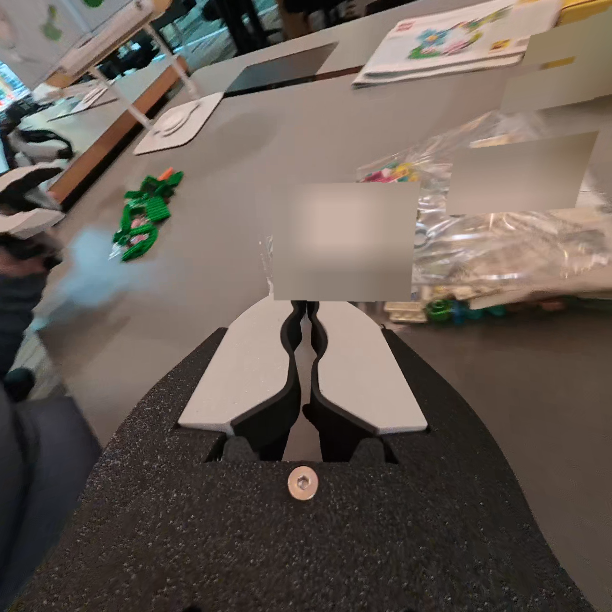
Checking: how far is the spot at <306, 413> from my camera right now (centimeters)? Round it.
Around 19 centimeters
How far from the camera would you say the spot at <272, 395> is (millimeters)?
Around 70 millimeters
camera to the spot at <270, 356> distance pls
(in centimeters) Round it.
Around 8 centimeters
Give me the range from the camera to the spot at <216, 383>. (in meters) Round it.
Around 0.07 meters
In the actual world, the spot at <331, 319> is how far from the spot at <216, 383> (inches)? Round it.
Around 2 inches
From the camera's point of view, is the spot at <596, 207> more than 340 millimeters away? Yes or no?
No
